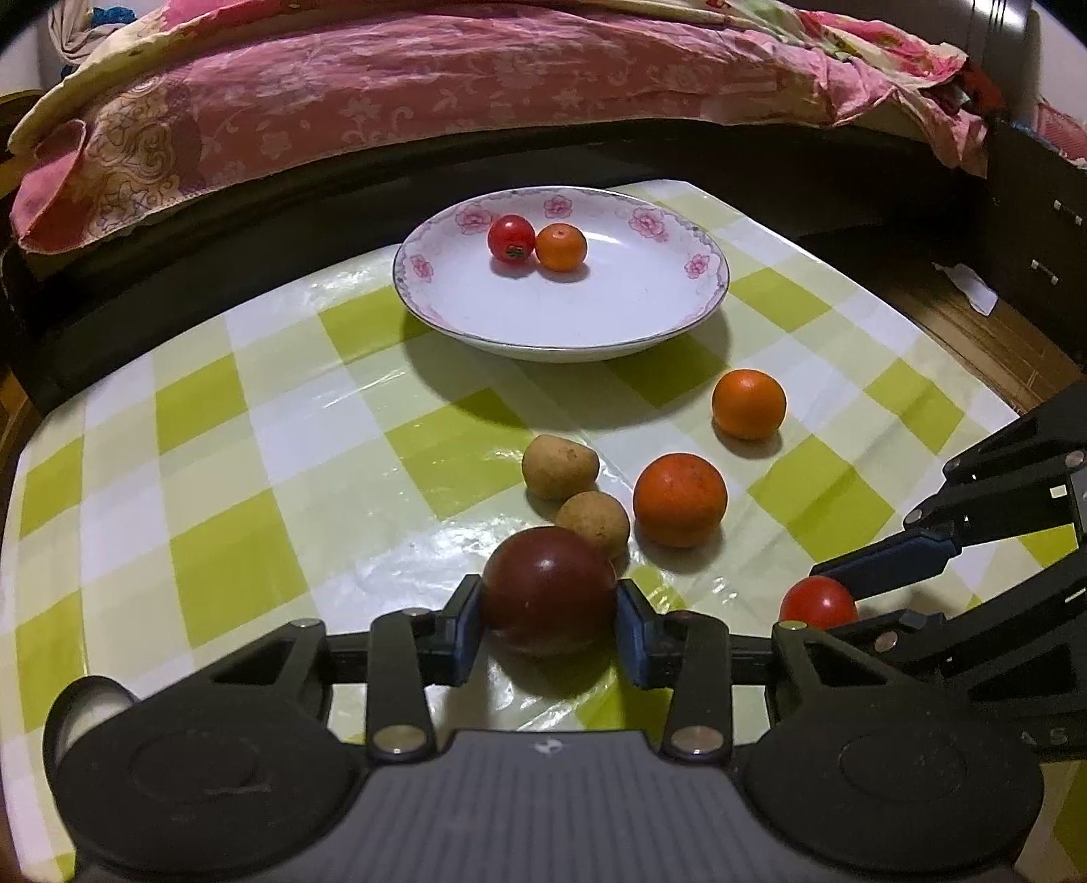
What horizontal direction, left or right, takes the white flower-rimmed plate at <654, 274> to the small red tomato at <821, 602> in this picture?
right
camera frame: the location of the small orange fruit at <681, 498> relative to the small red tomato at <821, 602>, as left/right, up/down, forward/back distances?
4.2 cm to the left, 3.3 cm up and 2.7 cm forward
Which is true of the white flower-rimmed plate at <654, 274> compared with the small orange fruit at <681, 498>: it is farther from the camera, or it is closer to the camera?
farther
